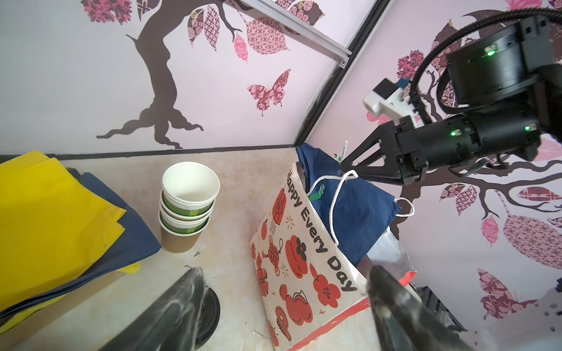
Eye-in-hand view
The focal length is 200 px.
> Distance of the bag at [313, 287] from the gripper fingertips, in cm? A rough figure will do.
21
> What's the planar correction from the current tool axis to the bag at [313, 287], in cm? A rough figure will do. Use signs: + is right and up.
(4, -17)
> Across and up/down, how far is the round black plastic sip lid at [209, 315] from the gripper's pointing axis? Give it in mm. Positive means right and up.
(-123, -269)
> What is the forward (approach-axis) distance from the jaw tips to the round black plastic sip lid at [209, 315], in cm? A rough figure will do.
13
